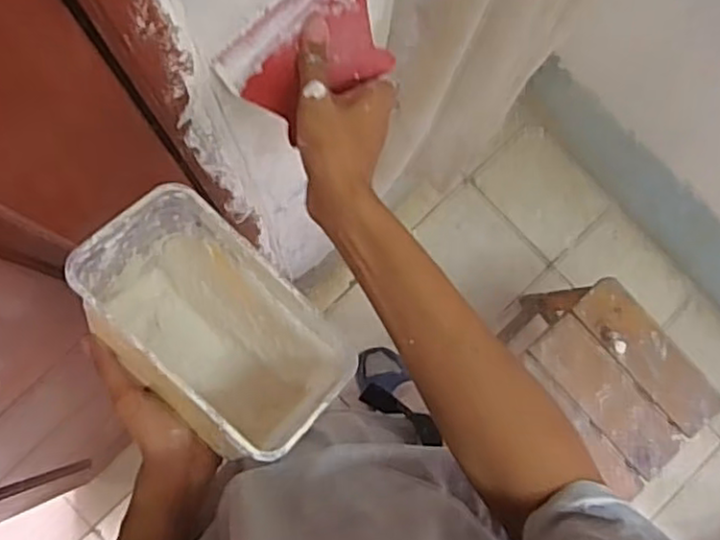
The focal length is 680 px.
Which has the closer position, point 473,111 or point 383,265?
point 383,265

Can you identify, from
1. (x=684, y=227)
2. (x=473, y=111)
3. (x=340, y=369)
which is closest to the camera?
(x=340, y=369)

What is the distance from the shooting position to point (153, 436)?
0.54 meters

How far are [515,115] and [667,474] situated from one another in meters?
0.97

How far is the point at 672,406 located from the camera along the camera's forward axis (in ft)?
3.66

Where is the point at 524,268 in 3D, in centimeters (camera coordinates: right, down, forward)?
(40.2, -0.4, 163.5)

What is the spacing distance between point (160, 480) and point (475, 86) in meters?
0.53

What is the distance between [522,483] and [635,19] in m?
1.05

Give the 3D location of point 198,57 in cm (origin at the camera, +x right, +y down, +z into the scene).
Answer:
(-10.6, -14.0, 45.1)

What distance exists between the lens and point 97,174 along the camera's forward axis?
1.608 ft

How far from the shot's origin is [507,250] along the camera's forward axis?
64.71 inches

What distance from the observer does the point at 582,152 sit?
5.357 ft

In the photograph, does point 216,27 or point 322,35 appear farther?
point 322,35

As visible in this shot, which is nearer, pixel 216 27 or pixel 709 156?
pixel 216 27

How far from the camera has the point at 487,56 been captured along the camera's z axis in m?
0.69

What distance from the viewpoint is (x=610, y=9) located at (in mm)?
1232

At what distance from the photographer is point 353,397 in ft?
2.56

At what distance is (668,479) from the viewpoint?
1.64 m

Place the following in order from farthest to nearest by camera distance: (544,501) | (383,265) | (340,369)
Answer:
(340,369)
(383,265)
(544,501)

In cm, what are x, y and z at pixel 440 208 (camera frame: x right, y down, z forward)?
(19.9, -15.0, 167.0)

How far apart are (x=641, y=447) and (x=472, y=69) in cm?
73.8

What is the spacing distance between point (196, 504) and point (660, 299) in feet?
4.82

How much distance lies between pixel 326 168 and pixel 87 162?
161mm
